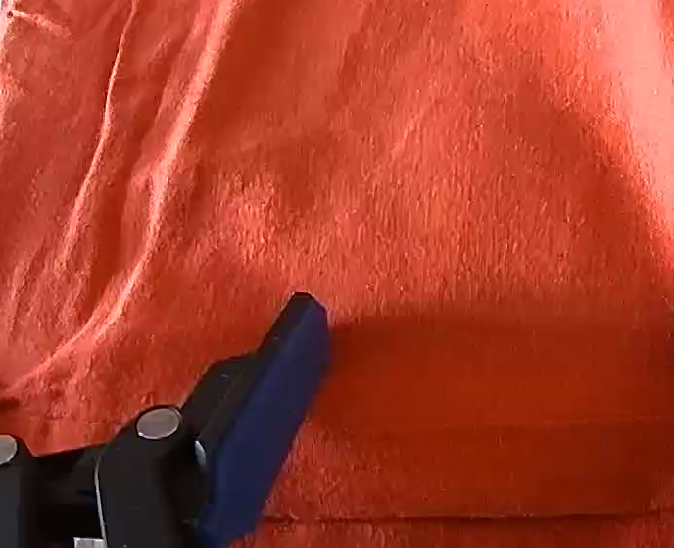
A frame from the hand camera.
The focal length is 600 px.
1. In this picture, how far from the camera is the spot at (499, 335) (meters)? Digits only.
0.115
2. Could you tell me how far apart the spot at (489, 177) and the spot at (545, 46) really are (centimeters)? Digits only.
4.2
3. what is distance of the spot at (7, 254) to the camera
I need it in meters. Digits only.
0.158
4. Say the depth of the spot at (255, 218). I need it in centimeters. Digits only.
14.6
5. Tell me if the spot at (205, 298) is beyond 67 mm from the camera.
yes
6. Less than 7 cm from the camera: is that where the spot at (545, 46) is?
no
